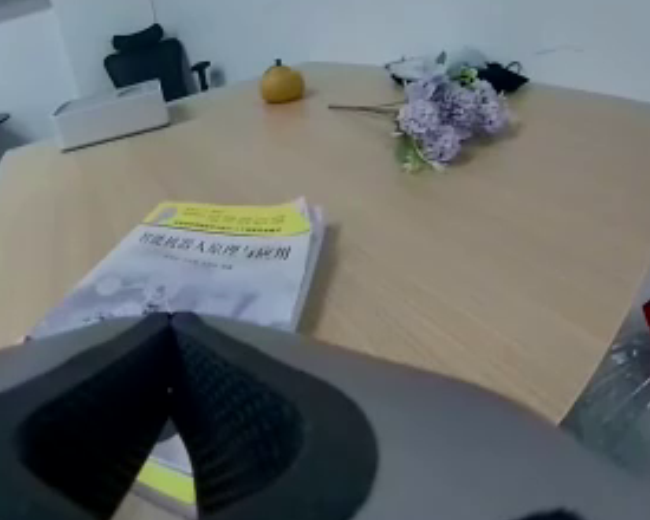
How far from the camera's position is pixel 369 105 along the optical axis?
2.102ft

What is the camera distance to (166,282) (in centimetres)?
27.2

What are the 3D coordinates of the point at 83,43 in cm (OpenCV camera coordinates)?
(-146.8, -134.9, 161.0)

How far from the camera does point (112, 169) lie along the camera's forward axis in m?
0.50

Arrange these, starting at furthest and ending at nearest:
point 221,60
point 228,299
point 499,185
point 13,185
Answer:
point 221,60
point 13,185
point 499,185
point 228,299

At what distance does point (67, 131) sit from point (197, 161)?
35.2 centimetres

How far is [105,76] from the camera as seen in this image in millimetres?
1804

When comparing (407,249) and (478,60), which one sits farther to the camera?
(478,60)

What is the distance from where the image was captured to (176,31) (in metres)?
1.77

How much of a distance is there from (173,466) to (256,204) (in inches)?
10.97

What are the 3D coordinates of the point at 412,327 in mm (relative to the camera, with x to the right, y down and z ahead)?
(59, 45, 263)

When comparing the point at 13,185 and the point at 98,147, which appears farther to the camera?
the point at 98,147

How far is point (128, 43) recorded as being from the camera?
5.579 feet

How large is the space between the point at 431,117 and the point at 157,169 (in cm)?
38.5

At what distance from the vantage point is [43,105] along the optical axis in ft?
5.47

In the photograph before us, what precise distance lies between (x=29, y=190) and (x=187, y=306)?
1.449ft

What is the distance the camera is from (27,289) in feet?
0.89

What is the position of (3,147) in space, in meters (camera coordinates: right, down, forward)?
(-2.086, -0.634, 1.627)

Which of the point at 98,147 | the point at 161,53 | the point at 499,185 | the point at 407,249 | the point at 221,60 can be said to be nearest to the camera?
the point at 407,249

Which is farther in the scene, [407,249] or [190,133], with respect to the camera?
[190,133]

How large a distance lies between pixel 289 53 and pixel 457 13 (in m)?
0.67

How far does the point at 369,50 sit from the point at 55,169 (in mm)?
851

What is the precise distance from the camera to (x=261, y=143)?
1.769 feet
